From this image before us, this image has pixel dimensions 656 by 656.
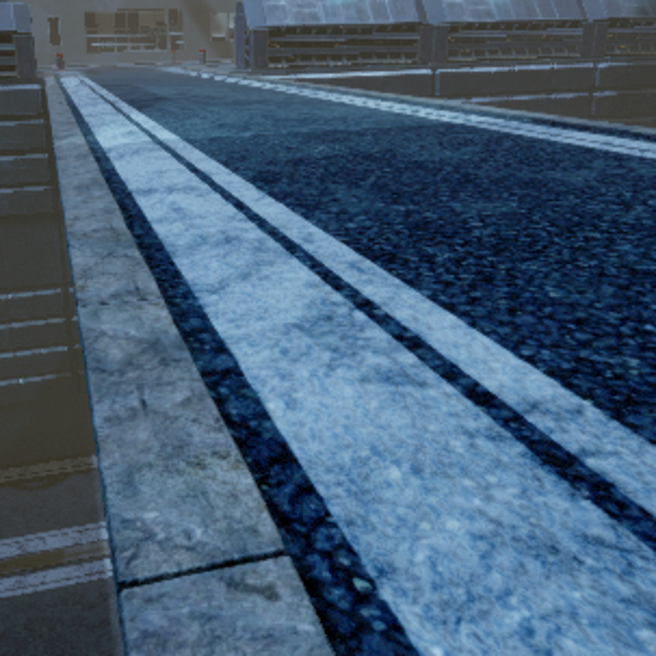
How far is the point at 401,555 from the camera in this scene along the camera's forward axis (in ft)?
4.11

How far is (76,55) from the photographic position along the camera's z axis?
30.1 metres

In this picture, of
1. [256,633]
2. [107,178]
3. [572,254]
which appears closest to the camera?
[256,633]

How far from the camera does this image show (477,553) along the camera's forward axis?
1240 mm

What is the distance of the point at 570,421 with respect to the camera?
165 centimetres

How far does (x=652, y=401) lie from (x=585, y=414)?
0.19m

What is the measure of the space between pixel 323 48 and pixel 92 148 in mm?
16860

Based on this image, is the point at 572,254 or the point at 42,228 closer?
the point at 572,254

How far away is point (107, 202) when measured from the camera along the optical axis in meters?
3.50

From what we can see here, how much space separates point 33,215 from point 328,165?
660 inches

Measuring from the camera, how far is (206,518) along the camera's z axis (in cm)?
122

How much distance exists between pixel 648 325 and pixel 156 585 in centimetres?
167

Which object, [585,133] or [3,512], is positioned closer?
[585,133]

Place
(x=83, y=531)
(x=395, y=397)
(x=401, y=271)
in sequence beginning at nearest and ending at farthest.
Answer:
1. (x=395, y=397)
2. (x=401, y=271)
3. (x=83, y=531)

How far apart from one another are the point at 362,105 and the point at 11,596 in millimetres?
14902

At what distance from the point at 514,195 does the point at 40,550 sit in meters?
18.3

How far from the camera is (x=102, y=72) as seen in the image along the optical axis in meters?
20.8

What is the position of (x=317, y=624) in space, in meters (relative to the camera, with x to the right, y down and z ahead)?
(-0.03, 0.42, 1.03)

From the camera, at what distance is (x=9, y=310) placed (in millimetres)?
19602

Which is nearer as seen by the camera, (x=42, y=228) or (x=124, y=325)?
(x=124, y=325)

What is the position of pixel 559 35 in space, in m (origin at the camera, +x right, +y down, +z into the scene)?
(7.59, -9.93, 24.07)

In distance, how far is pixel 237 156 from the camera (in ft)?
16.5

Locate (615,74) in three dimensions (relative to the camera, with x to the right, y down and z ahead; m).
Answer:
(9.52, -8.70, 24.65)
